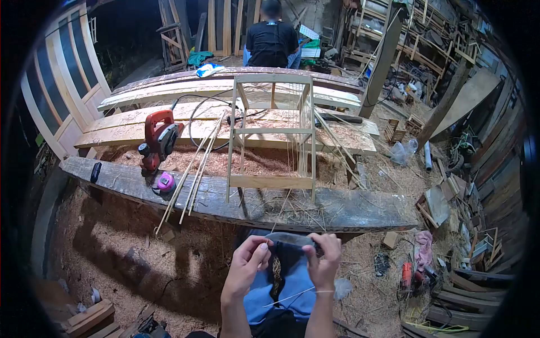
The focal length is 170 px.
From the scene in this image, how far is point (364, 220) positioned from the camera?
0.46 metres

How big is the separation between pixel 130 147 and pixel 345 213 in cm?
165.5

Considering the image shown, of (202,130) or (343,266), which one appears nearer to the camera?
(202,130)

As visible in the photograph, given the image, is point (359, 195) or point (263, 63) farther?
point (263, 63)

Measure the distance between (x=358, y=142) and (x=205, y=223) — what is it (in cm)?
87.8

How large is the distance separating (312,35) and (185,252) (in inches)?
132.10

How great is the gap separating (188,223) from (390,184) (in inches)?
59.53

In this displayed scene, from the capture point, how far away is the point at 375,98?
3.541ft

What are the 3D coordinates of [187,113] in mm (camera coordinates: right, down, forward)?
(-390, -270, 711)

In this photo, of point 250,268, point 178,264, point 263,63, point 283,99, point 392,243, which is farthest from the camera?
point 263,63

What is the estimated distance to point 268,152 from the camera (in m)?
1.12

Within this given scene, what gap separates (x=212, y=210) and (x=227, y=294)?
255 mm

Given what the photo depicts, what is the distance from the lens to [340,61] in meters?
2.43

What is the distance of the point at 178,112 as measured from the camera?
71.8 centimetres

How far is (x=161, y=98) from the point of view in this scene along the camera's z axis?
869mm

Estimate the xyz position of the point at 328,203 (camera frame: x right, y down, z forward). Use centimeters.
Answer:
(17.0, 9.5, 48.6)

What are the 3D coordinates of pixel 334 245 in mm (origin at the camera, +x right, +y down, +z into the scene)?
(133, 156, 322)

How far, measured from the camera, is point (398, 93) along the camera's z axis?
6.712 ft

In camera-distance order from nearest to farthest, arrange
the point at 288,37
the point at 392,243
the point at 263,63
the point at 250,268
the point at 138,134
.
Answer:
the point at 250,268 < the point at 138,134 < the point at 392,243 < the point at 288,37 < the point at 263,63

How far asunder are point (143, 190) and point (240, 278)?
45.7cm

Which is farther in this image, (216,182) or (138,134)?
(138,134)

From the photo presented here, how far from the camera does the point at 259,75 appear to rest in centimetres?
43.1

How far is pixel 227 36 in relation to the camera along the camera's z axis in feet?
8.11
